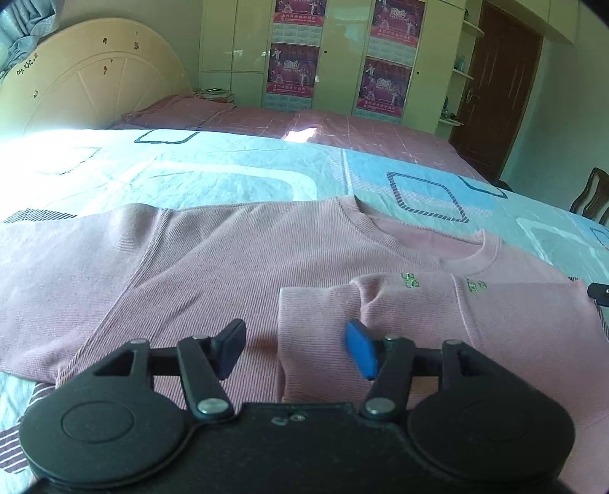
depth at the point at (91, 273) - 187mm.
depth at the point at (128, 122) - 1150mm.
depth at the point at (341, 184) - 331mm.
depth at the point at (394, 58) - 1726mm.
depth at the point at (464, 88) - 2096mm.
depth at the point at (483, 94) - 2083mm.
